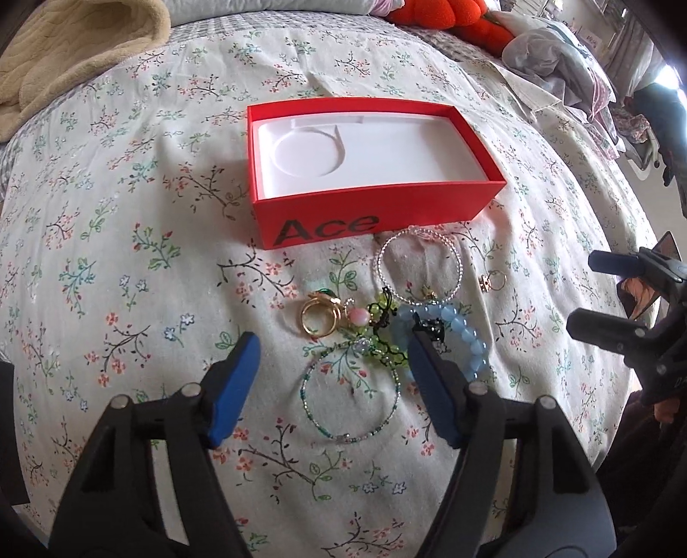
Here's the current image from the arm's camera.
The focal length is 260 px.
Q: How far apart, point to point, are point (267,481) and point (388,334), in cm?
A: Roughly 12.1 cm in a straight line.
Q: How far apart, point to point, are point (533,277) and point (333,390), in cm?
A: Roughly 20.7 cm in a straight line.
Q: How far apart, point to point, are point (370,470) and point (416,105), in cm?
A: Roughly 26.8 cm in a straight line.
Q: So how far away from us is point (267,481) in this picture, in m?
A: It's 0.114 m away.
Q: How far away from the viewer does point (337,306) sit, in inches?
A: Looks like 6.5 in.
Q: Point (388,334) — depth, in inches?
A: Around 6.4 in.
